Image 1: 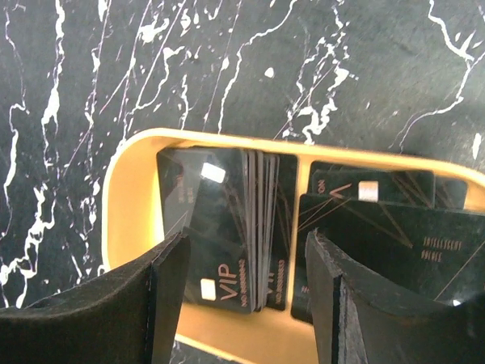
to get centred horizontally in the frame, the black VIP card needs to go left.
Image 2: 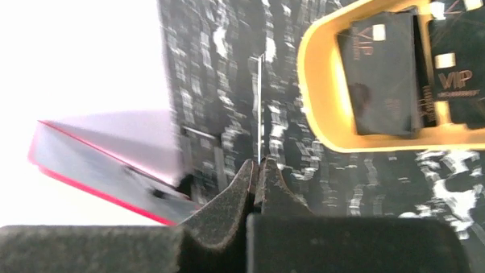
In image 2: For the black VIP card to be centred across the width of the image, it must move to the left.
